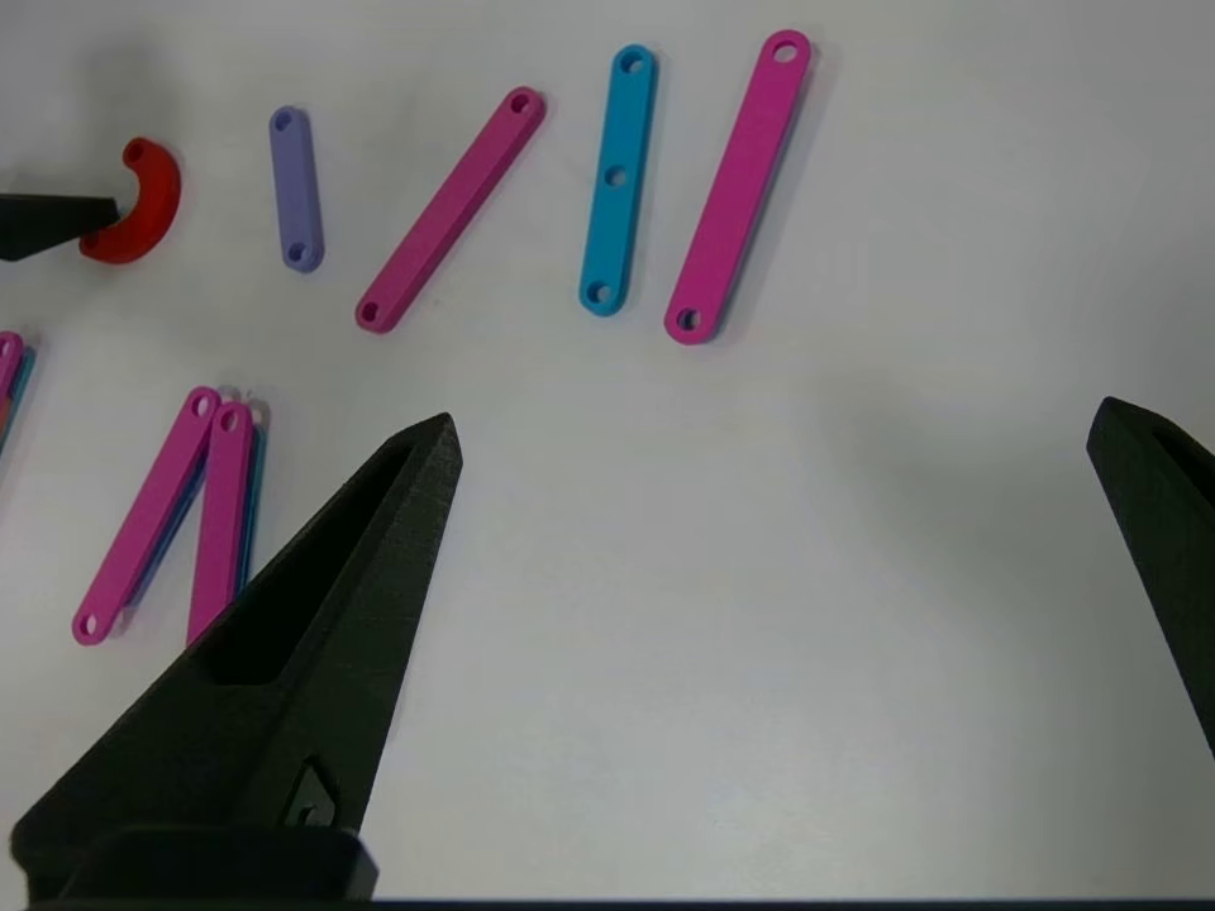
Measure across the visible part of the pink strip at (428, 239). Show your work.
Actual span ≈ 12.8 cm
Opposite edges: (366, 328), (535, 91)
Apparent span = √((535 − 366)² + (328 − 91)²) = 291 px
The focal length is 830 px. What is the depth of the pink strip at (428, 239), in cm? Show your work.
Distance = focal length × actual span / apparent span = 830 × 12.8 / 291 = 36.5 cm
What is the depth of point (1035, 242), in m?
0.294
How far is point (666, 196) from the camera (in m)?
0.339
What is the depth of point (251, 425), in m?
0.367
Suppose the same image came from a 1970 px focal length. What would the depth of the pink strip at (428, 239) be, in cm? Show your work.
Distance = focal length × actual span / apparent span = 1970 × 12.8 / 291 = 86.7 cm
